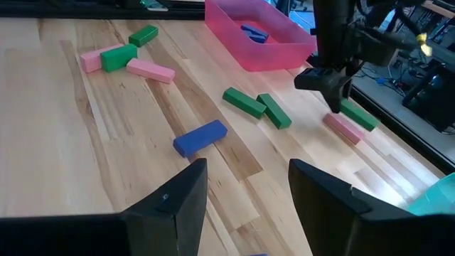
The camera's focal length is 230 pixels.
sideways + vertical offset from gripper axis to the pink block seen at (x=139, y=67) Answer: 16.5 centimetres to the left; 1.6 centimetres up
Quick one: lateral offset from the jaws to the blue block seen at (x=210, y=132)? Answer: 4.1 centimetres to the left
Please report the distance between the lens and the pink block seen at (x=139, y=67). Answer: 38.1 centimetres
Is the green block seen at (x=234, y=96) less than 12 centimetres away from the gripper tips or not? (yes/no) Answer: no
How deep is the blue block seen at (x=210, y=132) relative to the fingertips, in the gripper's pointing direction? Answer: 20.0 centimetres
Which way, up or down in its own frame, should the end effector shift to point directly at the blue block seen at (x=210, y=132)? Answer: down
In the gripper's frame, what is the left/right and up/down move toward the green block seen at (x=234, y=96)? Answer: 0.8 centimetres to the left; 3.1 centimetres down
